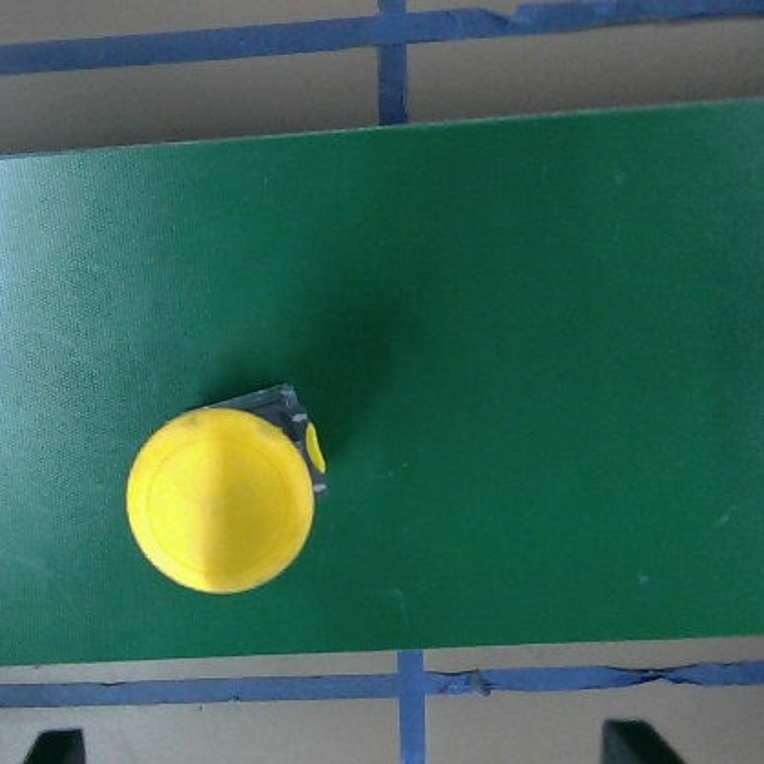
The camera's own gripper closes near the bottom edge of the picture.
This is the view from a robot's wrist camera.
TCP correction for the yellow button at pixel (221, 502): 24 mm left, 41 mm up
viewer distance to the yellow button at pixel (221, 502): 184 mm
